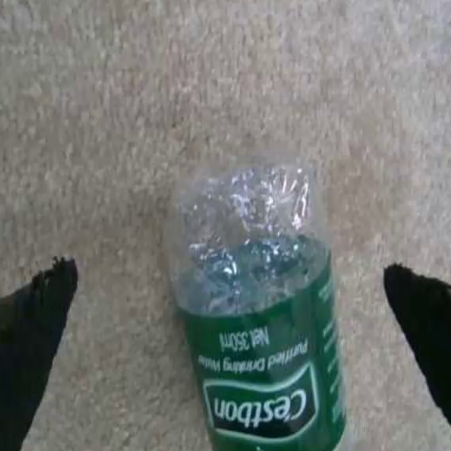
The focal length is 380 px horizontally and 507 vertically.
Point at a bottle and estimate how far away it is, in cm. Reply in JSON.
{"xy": [248, 252], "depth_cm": 13.1}
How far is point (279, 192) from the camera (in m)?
0.132
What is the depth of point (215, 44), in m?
0.180
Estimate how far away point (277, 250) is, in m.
0.131
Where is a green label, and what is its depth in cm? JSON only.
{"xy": [266, 366], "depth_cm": 13.4}
